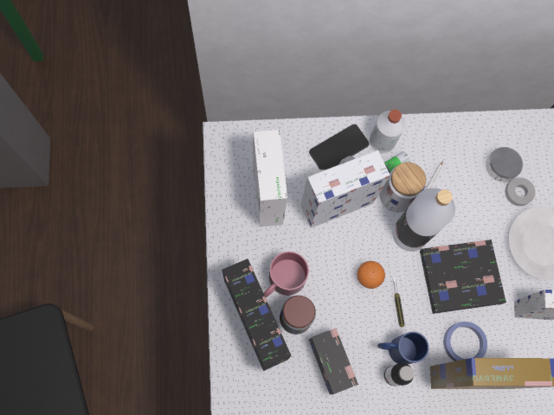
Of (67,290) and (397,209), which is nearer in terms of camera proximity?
(397,209)

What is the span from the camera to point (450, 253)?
159.3 cm

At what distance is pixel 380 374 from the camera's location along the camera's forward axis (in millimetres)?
1535

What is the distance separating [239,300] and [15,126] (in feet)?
4.007

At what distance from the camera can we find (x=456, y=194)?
1666 millimetres

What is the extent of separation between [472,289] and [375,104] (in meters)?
0.744

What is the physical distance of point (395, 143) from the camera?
5.414 feet

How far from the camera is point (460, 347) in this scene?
5.117 feet

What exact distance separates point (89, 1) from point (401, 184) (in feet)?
6.137

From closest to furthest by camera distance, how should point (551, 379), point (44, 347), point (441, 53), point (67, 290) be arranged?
point (551, 379) < point (441, 53) < point (44, 347) < point (67, 290)

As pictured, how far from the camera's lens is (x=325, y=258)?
5.277 feet

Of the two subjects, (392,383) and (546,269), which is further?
(546,269)

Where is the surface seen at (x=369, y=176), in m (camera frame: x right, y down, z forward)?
(0.200, -0.067, 1.440)

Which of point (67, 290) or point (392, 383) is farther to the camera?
point (67, 290)

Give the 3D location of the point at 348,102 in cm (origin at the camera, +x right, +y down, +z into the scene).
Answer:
(22.1, -32.6, 205.8)

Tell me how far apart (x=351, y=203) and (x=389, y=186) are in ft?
0.317

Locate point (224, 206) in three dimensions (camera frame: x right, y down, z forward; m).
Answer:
(-0.129, -0.003, 1.636)

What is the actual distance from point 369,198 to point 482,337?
0.417m

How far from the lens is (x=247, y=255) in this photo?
160.4 cm

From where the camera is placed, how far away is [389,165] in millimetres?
1646

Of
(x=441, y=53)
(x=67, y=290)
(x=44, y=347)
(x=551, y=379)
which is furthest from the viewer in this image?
(x=67, y=290)

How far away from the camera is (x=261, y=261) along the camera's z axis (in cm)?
160.1

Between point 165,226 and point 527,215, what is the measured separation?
138.2cm
